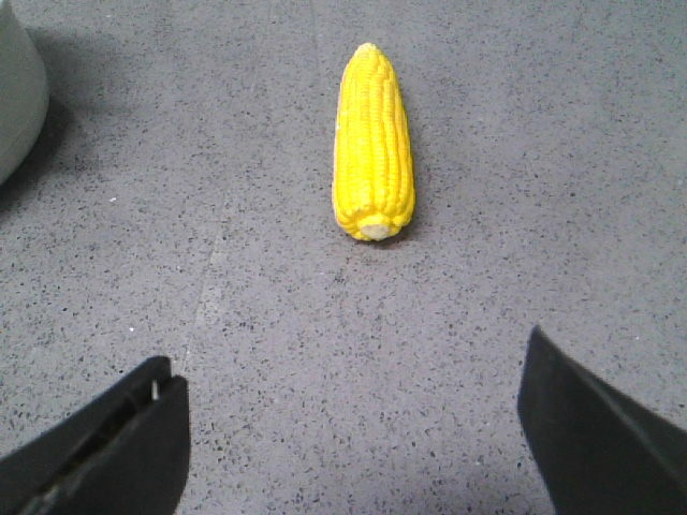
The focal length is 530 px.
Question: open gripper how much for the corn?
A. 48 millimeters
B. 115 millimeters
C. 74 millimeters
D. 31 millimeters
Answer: A

